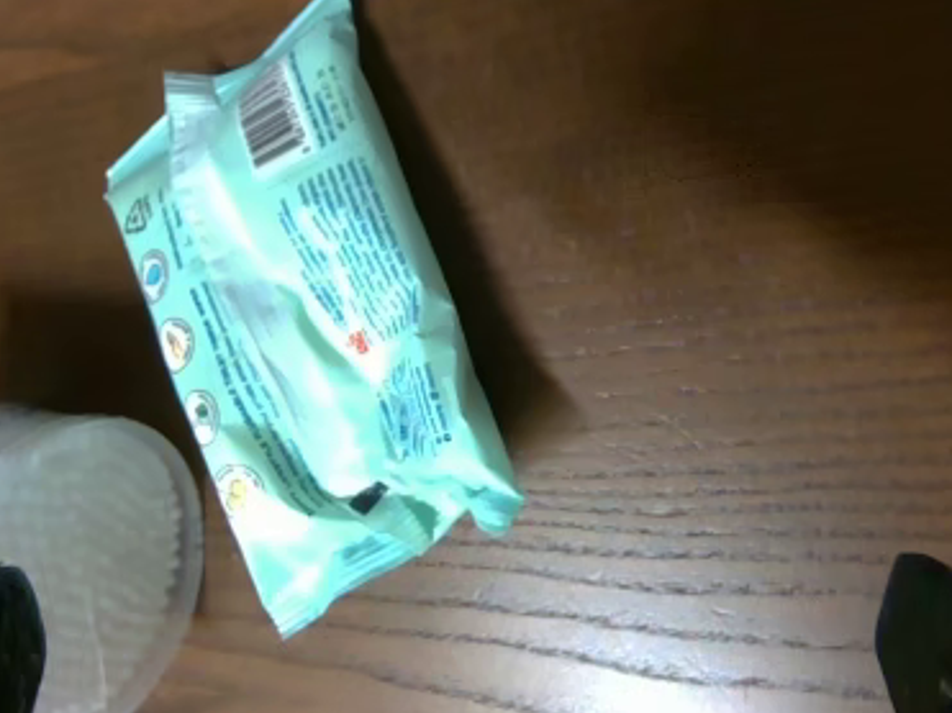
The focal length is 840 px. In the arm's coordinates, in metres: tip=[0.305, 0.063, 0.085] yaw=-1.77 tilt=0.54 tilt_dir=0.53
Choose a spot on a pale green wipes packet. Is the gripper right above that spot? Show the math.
Pale green wipes packet: pixel (260, 198)
Going straight down, the gripper lands at: (608, 475)
Error right in the image ≈ -0.073 m
Error up in the image ≈ 0.061 m
Image right, in the arm's axes = (cos(yaw), sin(yaw)) = (cos(-1.77), sin(-1.77)) = (-0.198, -0.980)
Image up, in the arm's axes = (-sin(yaw), cos(yaw)) = (0.980, -0.198)
Move = error right · image right + error up · image up = -0.073 · (-0.198, -0.980) + 0.061 · (0.980, -0.198) = (0.074, 0.059) m
Goal = tip + move = (0.305, 0.063) + (0.074, 0.059) = (0.379, 0.122) m
Length of the move = √(0.074² + 0.059²) = 0.095 m
Lined up (within 0.02 m)? 0.095 ≥ 0.02, so no
